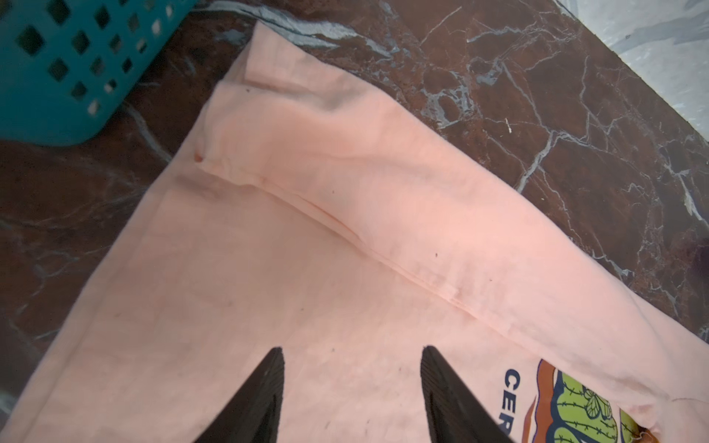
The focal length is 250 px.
Question: With 0.9 inches more along my pointing direction, would I still be short of the teal lattice basket at pixel (77,48)? Yes or no?
Answer: yes

Question: how far should the hand go to the side and up or down to be in front of the teal lattice basket at pixel (77,48)
Answer: Slide 3.4 inches left and 3.9 inches up.

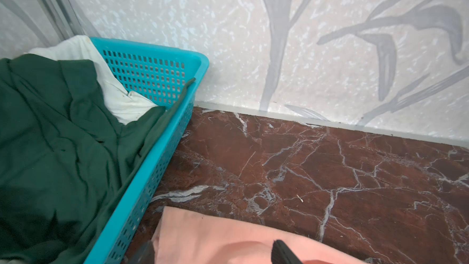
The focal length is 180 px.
Question: With 9 inches more along my pointing direction, would I still be short of the basket at pixel (153,70)? Yes or no?
Answer: yes

Question: how far should the hand go to the side and up or down to be in front of the basket at pixel (153,70)
Answer: Slide 4.3 inches left and 2.5 inches up.

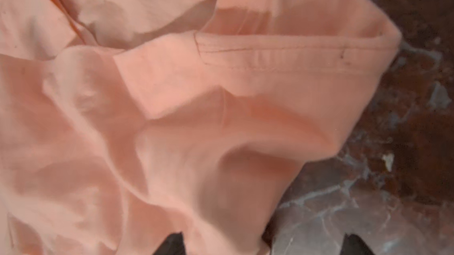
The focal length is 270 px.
Question: With 1.2 inches more along my pointing direction, would I still be short of the limp peach tee at pixel (185,56)? Yes or no?
Answer: yes

Question: how far should the hand go to the side and up or down to be in front of the limp peach tee at pixel (185,56)
Answer: Slide 1.3 inches left and 1.7 inches up.

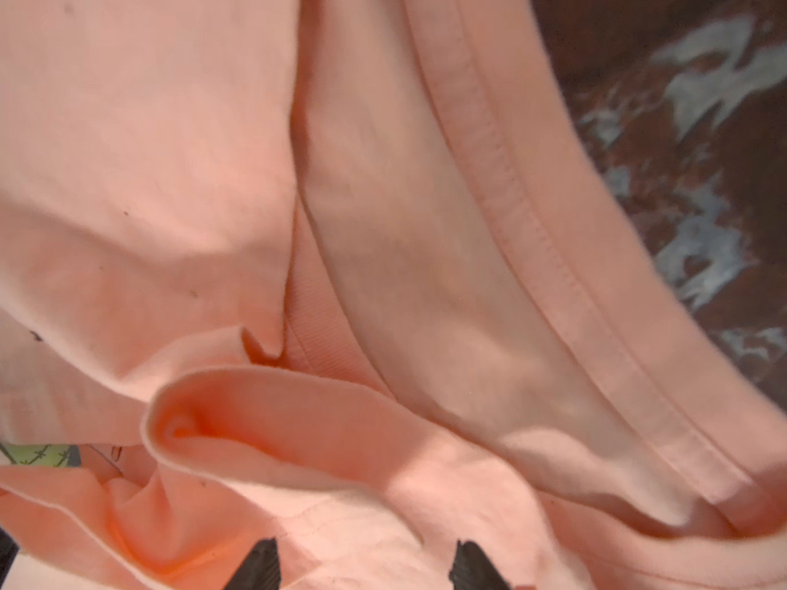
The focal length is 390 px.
Question: With 3 inches more along my pointing direction, would I still be short of the cloth at pixel (244,233)? Yes or no?
Answer: no

Question: how far should the hand go to the side and up or down to be in front of the cloth at pixel (244,233)
Answer: Slide 1.2 inches left and 2.5 inches up.

